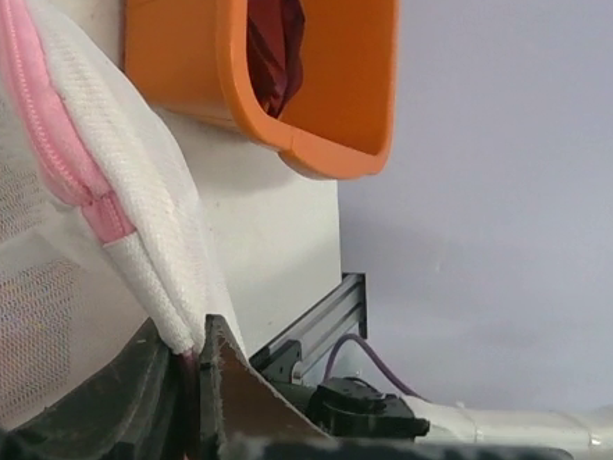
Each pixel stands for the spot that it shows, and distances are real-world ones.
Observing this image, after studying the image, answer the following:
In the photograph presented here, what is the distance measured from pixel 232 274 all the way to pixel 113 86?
399 mm

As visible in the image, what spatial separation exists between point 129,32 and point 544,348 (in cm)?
59.9

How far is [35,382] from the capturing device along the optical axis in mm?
148

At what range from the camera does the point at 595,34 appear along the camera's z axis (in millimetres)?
657

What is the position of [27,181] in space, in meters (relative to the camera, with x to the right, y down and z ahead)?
(-0.074, -0.013, 0.150)

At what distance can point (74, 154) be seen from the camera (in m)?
0.108

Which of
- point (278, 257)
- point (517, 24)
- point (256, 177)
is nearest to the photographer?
point (256, 177)

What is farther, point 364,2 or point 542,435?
point 364,2

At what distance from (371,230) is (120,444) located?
74.4 cm

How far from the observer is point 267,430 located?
7.6 centimetres

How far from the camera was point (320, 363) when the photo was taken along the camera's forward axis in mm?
701

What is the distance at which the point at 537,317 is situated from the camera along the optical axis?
742 mm

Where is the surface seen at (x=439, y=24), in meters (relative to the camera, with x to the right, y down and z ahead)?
(0.145, -0.229, 0.712)

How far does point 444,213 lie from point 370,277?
0.129 m

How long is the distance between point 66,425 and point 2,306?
89 millimetres

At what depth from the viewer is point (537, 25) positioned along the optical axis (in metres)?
0.676

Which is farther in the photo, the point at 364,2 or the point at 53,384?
the point at 364,2

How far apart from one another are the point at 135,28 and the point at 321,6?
0.245 metres

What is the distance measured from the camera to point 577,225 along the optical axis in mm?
703

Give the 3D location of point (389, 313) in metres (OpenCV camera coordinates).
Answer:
(0.107, 0.111, 0.816)

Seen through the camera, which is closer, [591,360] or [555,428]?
[555,428]

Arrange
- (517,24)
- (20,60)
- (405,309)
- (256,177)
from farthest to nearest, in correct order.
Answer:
(405,309)
(517,24)
(256,177)
(20,60)

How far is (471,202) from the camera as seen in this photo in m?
0.743
